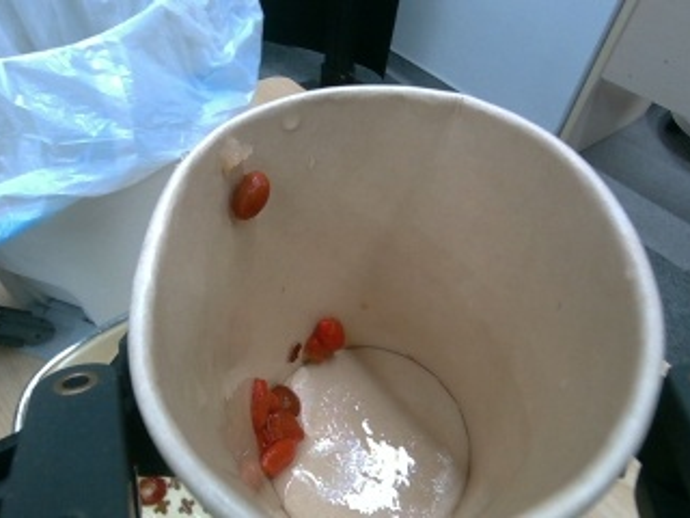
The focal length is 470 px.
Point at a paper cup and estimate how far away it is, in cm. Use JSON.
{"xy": [440, 232], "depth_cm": 12.4}
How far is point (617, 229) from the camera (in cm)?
7.6
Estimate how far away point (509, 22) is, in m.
1.418
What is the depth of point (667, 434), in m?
0.064
